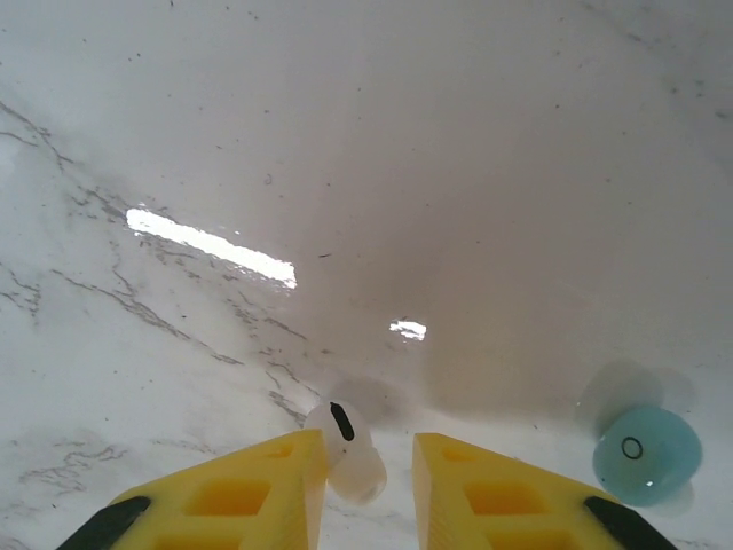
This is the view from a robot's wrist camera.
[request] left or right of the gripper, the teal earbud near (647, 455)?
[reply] Right.
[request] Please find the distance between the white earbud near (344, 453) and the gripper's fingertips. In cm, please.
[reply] 0.8 centimeters.
